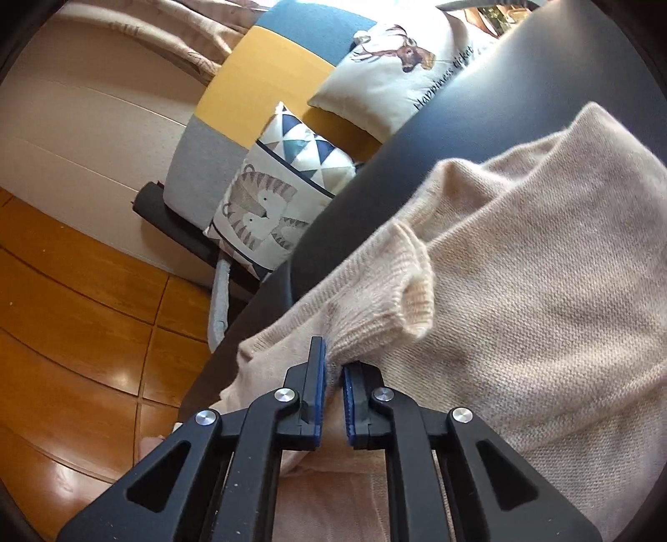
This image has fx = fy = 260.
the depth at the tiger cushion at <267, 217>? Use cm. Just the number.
71.6

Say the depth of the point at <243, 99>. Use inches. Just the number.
24.0

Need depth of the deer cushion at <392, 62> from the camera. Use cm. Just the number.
43.9

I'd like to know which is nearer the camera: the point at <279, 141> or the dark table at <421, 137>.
dark table at <421, 137>

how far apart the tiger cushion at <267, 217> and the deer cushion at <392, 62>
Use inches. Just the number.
21.6

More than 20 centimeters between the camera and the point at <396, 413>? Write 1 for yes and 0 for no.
0

